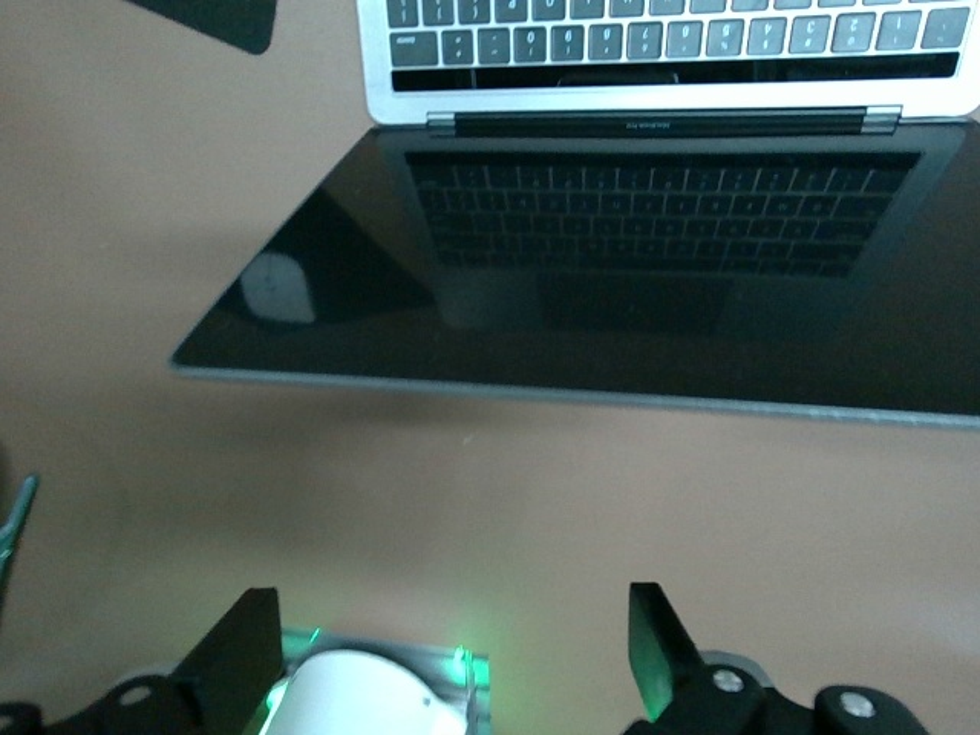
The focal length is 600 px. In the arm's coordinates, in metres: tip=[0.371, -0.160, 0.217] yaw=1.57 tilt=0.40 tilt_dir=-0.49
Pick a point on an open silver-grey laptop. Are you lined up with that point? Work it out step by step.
Open silver-grey laptop: pixel (643, 230)
Going straight down, the gripper lands at: (548, 322)
Offset right in the image: about 0.047 m
Offset up in the image: about 0.078 m
Image right, in the arm's axes = (cos(yaw), sin(yaw)) = (cos(1.57), sin(1.57)) = (0.001, 1.000)
Image up, in the arm's axes = (-sin(yaw), cos(yaw)) = (-1.000, 0.001)
Move = offset right * image right + offset up * image up = 0.047 * (0.001, 1.000) + 0.078 * (-1.000, 0.001) = (-0.078, 0.047) m
Target = tip + move = (0.371, -0.160) + (-0.078, 0.047) = (0.293, -0.113) m
Distance to move = sqrt((-0.078)^2 + 0.047^2) = 0.091 m
Lined up (within 0.02 m)? 0.091 >= 0.02, so no
